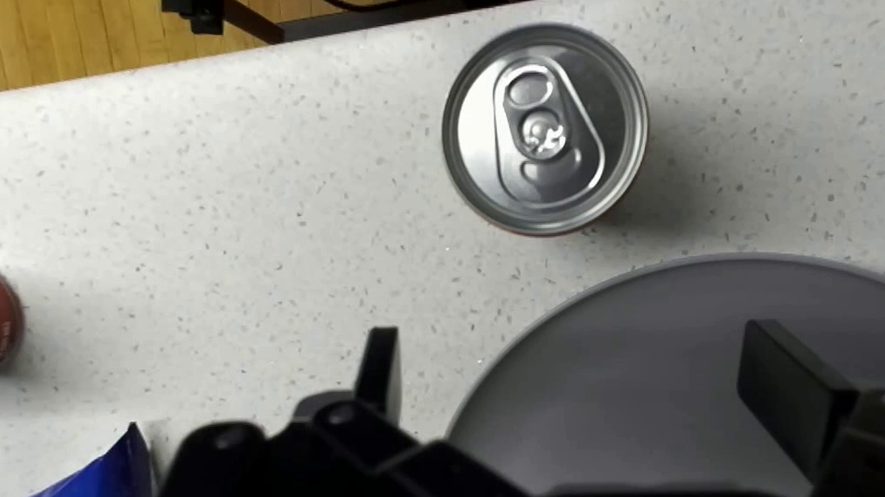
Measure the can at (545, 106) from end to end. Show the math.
Physical span ≈ 5.5 cm
Edge pixels: (545, 24), (545, 235)
Span in pixels = 235 − 24 = 211 px
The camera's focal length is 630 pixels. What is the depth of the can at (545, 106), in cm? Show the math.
Distance = focal length × physical span ÷ span in pixels = 630 × 5.5 ÷ 211 = 16.4 cm
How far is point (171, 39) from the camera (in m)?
1.196
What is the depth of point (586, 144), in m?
0.165
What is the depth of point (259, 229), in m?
0.292
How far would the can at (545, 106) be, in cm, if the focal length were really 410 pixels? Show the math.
Distance = focal length × physical span ÷ span in pixels = 410 × 5.5 ÷ 211 = 10.7 cm
